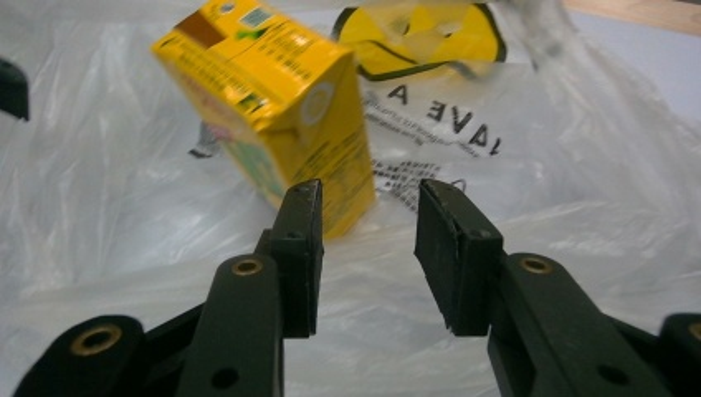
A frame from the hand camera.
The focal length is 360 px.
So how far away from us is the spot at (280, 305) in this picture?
Around 6.6 cm
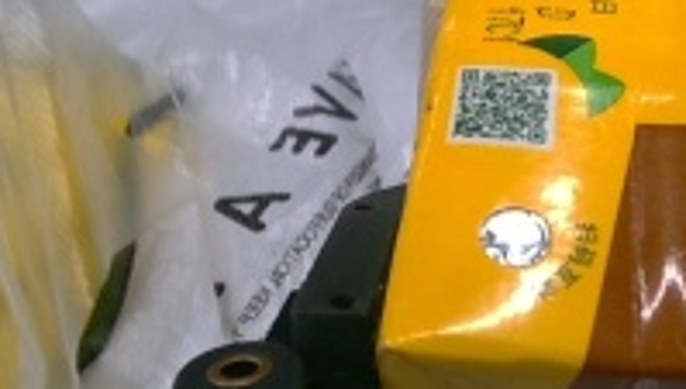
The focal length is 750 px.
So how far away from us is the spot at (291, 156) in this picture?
Around 19.1 cm
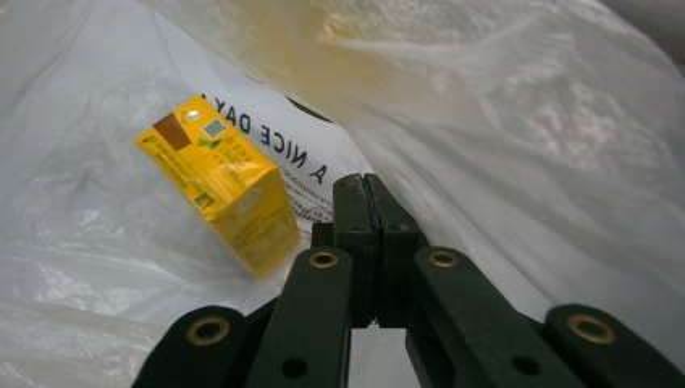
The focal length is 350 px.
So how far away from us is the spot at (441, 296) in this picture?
Around 6.2 cm
